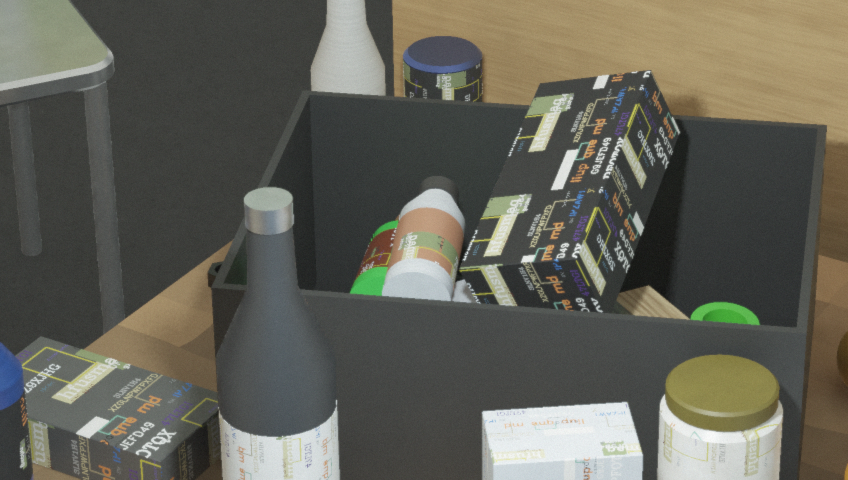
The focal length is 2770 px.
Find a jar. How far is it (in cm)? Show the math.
Location: (720, 421)
Edges: (660, 417), (782, 417)
Size in pixels = 782 - 660 = 122 px
Real size ~ 7.9 cm
Depth = focal length * real size / size in pixels = 2770 * 7.9 / 122 = 179.4 cm
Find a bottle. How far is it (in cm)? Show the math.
Location: (276, 362)
Edges: (225, 336), (324, 332)
Size in pixels = sqrt((324 - 225)**2 + (336 - 332)**2) = 99 px
Real size ~ 6.2 cm
Depth = focal length * real size / size in pixels = 2770 * 6.2 / 99 = 173.5 cm
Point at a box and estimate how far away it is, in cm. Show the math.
Location: (573, 195)
Edges: (505, 164), (647, 217)
Size in pixels = sqrt((647 - 505)**2 + (217 - 164)**2) = 152 px
Real size ~ 10.8 cm
Depth = focal length * real size / size in pixels = 2770 * 10.8 / 152 = 196.8 cm
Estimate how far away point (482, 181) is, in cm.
213.7
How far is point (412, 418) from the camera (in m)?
1.901
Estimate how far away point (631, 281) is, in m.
2.158
